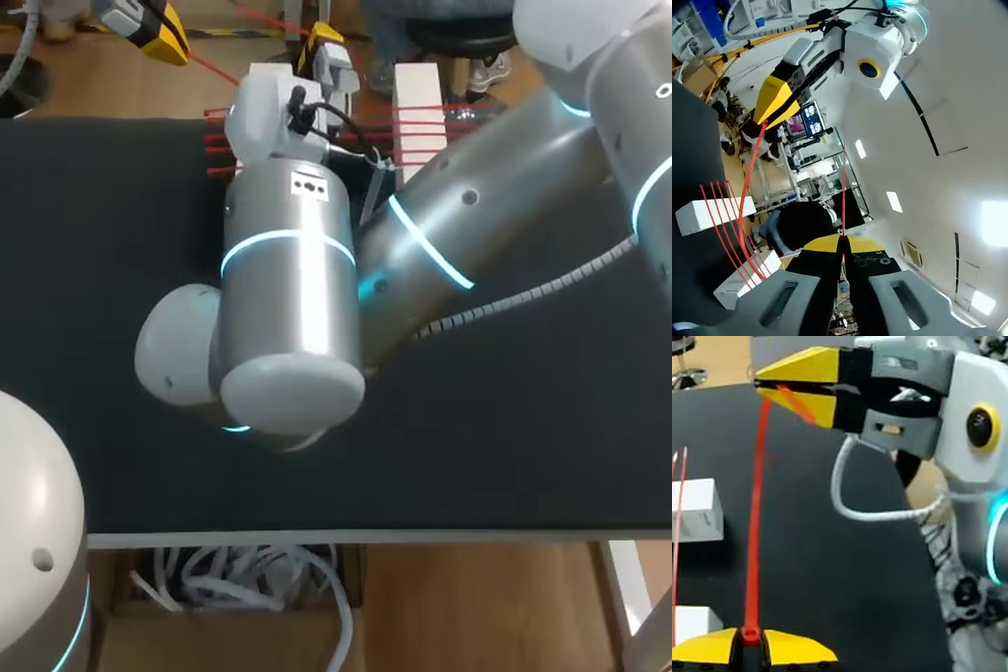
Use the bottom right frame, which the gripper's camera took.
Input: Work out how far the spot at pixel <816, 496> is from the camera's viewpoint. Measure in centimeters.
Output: Approximately 59.4 cm.
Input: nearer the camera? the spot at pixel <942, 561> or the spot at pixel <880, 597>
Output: The spot at pixel <880, 597>.
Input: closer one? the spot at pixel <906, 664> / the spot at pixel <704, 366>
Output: The spot at pixel <906, 664>.
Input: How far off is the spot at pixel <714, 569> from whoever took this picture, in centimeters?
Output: Approximately 46.3 cm.
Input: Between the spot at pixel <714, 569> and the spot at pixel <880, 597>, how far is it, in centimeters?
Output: Approximately 30.0 cm.
